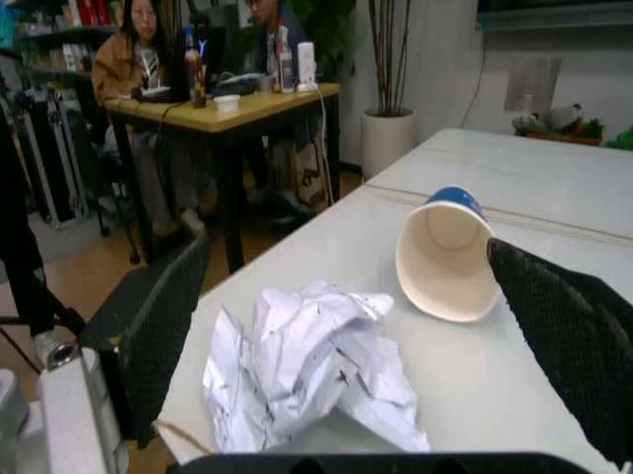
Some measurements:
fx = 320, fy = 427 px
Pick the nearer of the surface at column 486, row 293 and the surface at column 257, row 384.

the surface at column 257, row 384

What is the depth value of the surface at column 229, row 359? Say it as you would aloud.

twenty-six centimetres

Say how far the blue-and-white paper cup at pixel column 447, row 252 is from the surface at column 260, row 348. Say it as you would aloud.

twenty centimetres

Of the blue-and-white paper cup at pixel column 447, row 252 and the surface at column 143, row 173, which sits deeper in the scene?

the surface at column 143, row 173

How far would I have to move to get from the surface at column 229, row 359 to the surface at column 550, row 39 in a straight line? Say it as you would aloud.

two hundred forty centimetres

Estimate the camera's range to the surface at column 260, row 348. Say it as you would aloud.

twenty-two centimetres

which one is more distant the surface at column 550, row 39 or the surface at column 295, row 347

the surface at column 550, row 39

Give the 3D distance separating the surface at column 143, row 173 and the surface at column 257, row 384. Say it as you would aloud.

two hundred centimetres

